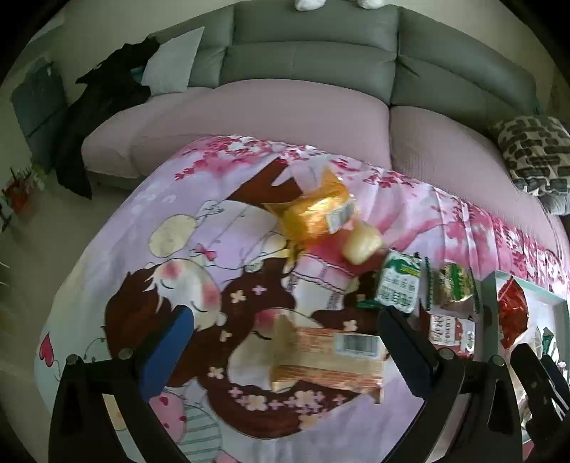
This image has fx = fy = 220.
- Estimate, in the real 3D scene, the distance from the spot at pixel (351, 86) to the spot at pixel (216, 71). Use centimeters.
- 64.4 cm
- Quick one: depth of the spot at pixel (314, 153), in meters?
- 0.341 m
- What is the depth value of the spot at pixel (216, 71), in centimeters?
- 78.0 cm
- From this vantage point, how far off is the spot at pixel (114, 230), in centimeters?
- 24.9 cm
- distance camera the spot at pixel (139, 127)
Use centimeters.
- 57.5 cm
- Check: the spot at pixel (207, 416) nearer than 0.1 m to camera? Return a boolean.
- false
